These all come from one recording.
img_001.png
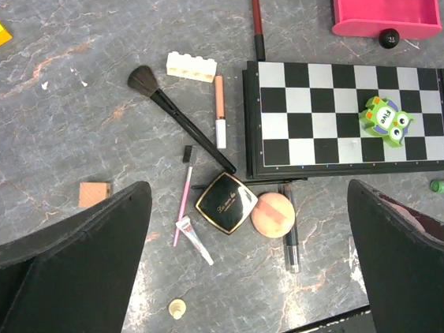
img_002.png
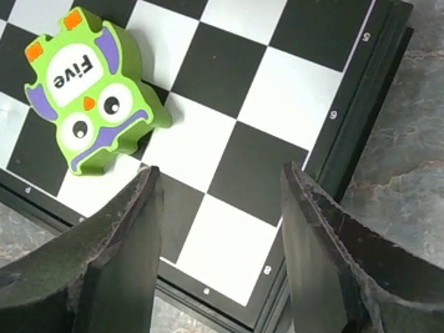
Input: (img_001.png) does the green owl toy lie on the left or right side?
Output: Right
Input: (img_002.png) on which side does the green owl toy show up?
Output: Left
